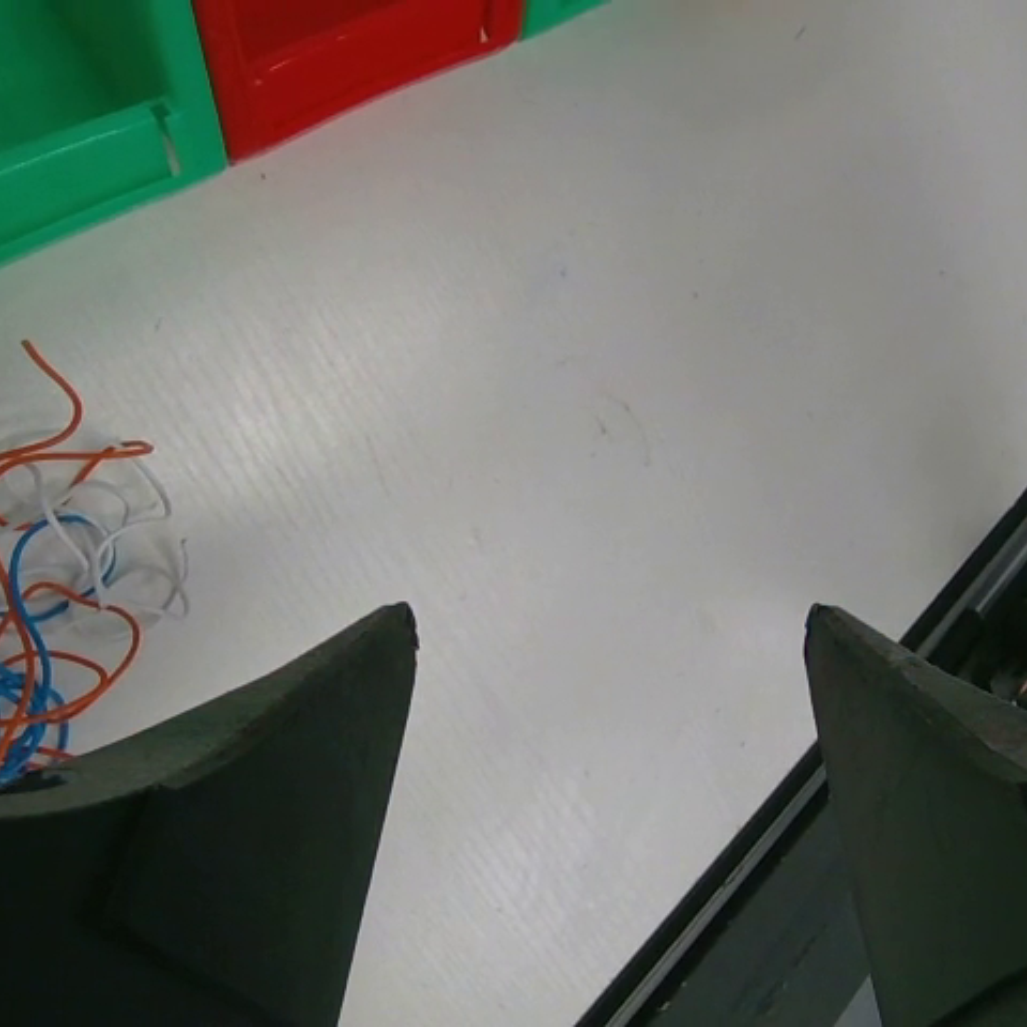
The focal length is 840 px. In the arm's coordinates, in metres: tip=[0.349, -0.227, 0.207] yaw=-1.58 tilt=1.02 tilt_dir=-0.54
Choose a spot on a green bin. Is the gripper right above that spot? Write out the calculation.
Green bin: pixel (24, 116)
Where the gripper would land: (277, 552)
Offset right in the image ≈ -0.070 m
Offset up in the image ≈ 0.131 m
Image right, in the arm's axes = (cos(yaw), sin(yaw)) = (cos(-1.58), sin(-1.58)) = (-0.009, -1.000)
Image up, in the arm's axes = (-sin(yaw), cos(yaw)) = (1.000, -0.009)
Move = offset right · image right + offset up · image up = -0.070 · (-0.009, -1.000) + 0.131 · (1.000, -0.009) = (0.132, 0.069) m
Goal = tip + move = (0.349, -0.227) + (0.132, 0.069) = (0.481, -0.158) m
Length of the move = √(0.132² + 0.069²) = 0.149 m
Lined up (within 0.02 m)? 0.149 ≥ 0.02, so no
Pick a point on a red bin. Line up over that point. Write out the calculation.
Red bin: pixel (292, 63)
Where the gripper would land: (277, 552)
Offset right in the image ≈ -0.007 m
Offset up in the image ≈ 0.148 m
Image right, in the arm's axes = (cos(yaw), sin(yaw)) = (cos(-1.58), sin(-1.58)) = (-0.009, -1.000)
Image up, in the arm's axes = (-sin(yaw), cos(yaw)) = (1.000, -0.009)
Move = offset right · image right + offset up · image up = -0.007 · (-0.009, -1.000) + 0.148 · (1.000, -0.009) = (0.148, 0.006) m
Goal = tip + move = (0.349, -0.227) + (0.148, 0.006) = (0.497, -0.221) m
Length of the move = √(0.148² + 0.006²) = 0.148 m
Lined up before the move (within 0.02 m)? 0.148 ≥ 0.02, so no
